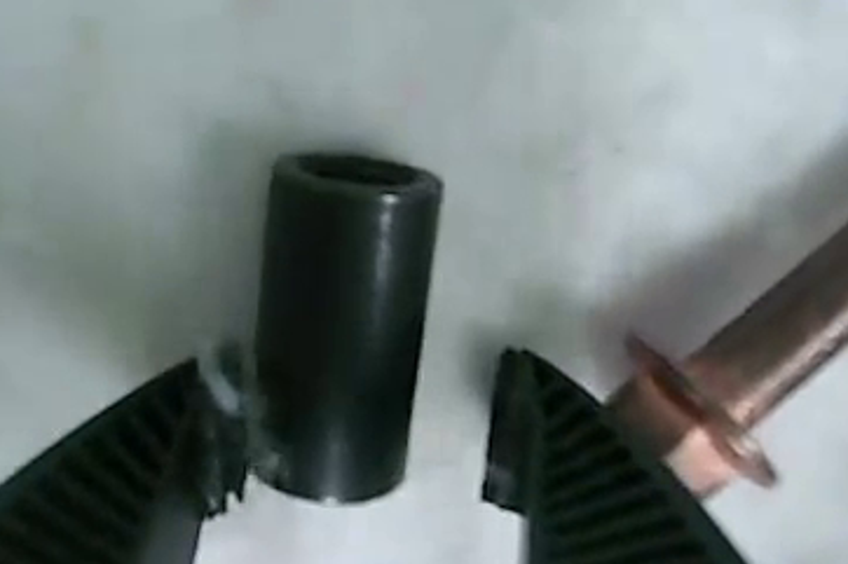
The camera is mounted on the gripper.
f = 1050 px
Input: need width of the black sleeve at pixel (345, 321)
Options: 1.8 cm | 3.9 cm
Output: 1.8 cm
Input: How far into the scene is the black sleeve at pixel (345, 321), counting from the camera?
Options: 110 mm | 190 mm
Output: 110 mm
